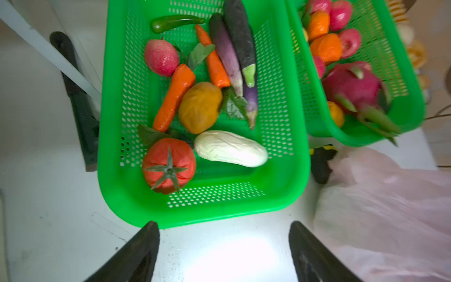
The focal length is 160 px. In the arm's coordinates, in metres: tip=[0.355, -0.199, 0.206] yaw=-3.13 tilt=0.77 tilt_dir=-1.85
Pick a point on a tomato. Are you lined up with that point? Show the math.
Tomato: at (158, 169)
Spot straight below the gripper: (201, 209)
Gap right in the picture ≈ -0.053 m
Gap up in the picture ≈ 0.045 m
Picture right, in the arm's axes = (cos(yaw), sin(yaw)) = (cos(-3.13), sin(-3.13)) = (-1.000, -0.012)
Picture up, in the arm's axes = (-sin(yaw), cos(yaw)) = (0.012, -1.000)
Move = gap right × picture right + gap up × picture up = -0.053 × (-1.000, -0.012) + 0.045 × (0.012, -1.000) = (0.054, -0.044) m
Goal = tip + move = (0.355, -0.199) + (0.054, -0.044) = (0.409, -0.243) m
Length of the move = √(0.054² + (-0.044)²) = 0.070 m
Lined up (within 0.02 m)? 0.070 ≥ 0.02, so no
